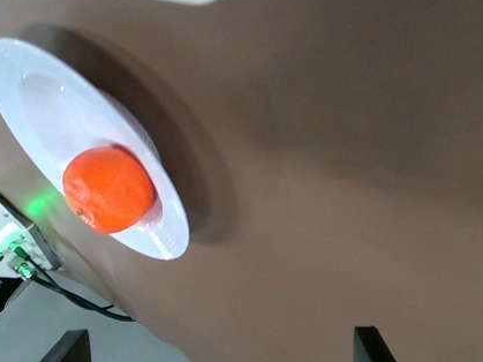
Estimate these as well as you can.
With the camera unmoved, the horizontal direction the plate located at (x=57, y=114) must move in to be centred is right.
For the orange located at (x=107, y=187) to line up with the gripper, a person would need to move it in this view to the right.
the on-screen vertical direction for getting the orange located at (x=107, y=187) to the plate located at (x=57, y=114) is up
